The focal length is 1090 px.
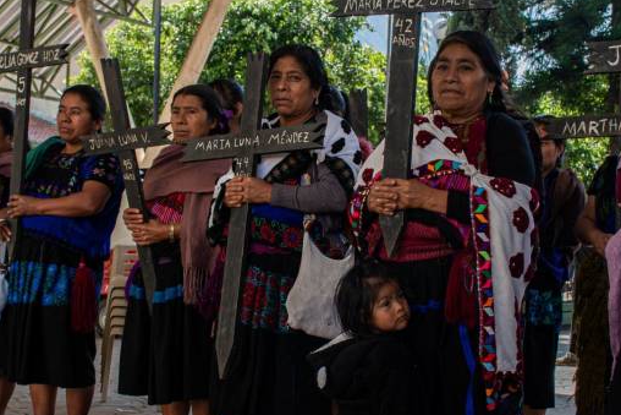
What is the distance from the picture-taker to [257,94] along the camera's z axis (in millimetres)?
4326

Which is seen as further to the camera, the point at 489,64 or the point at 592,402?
the point at 592,402

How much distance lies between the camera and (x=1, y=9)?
1490cm

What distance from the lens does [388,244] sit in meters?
3.68

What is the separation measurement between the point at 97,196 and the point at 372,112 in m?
17.4

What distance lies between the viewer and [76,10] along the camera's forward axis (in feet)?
45.6

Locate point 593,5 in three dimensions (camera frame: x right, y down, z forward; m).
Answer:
(5.38, -3.83, 20.88)

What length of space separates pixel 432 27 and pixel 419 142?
167ft

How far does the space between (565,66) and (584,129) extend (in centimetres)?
1712

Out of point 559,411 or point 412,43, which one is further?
point 559,411

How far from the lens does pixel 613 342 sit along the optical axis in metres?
3.53

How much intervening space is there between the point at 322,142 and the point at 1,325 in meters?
2.37

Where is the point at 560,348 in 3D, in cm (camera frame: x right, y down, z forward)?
(309, 174, 1342)

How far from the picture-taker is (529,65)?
22098 mm

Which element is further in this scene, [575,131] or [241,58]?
[241,58]

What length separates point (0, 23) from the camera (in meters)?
15.2

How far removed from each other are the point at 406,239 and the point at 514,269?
0.38 metres

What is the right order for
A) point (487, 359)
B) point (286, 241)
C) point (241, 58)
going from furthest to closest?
point (241, 58) → point (286, 241) → point (487, 359)

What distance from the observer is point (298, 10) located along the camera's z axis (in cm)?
2079

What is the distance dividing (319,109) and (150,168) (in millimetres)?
1136

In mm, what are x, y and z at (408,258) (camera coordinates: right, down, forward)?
(335, 175, 3705)

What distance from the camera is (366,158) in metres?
4.41

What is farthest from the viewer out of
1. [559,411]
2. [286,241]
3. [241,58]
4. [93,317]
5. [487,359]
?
[241,58]
